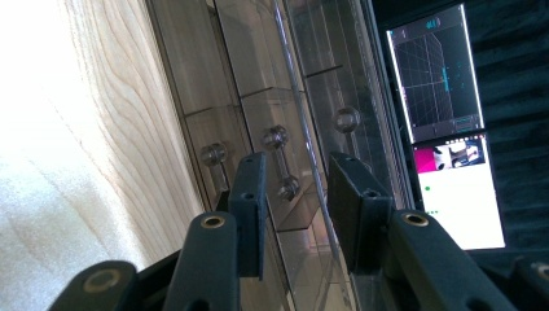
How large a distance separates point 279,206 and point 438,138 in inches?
62.74

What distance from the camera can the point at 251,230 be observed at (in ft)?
0.24

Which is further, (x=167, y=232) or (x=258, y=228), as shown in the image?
(x=167, y=232)

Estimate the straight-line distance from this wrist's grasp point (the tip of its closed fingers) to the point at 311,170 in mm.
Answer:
22

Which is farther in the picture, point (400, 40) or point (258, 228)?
point (400, 40)

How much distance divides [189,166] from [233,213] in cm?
8.9

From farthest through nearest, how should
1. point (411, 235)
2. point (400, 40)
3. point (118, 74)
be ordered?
point (400, 40) → point (118, 74) → point (411, 235)

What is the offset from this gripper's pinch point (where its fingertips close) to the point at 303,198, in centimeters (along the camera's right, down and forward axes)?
(0.5, 1.4, 2.0)

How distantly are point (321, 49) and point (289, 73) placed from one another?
0.057ft

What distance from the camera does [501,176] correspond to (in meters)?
1.66

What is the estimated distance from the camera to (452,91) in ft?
4.59

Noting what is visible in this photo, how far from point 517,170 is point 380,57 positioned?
204.9 centimetres

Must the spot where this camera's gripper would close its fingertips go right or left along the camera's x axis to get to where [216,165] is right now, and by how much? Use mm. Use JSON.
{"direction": "left", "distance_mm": 38}

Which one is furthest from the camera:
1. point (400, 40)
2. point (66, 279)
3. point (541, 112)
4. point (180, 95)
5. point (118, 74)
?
point (541, 112)

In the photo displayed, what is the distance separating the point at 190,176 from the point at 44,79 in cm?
7.7

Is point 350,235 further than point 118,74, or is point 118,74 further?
point 118,74

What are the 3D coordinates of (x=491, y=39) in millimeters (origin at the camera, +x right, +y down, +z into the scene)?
(1162, -619, 1493)

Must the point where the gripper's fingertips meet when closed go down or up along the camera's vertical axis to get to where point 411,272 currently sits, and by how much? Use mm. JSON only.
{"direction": "down", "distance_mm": 17}

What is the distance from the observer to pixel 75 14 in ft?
0.36

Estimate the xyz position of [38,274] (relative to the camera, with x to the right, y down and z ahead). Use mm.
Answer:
(-70, 36, 84)

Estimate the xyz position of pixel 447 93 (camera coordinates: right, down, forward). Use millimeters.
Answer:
(872, -308, 1406)

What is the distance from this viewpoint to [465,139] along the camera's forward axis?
57.82 inches

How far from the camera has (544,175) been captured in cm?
159.9

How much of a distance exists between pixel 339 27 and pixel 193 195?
11.0cm

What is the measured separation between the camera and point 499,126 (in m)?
1.59

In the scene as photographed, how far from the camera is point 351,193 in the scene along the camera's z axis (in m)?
0.08

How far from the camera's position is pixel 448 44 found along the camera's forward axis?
4.434 ft
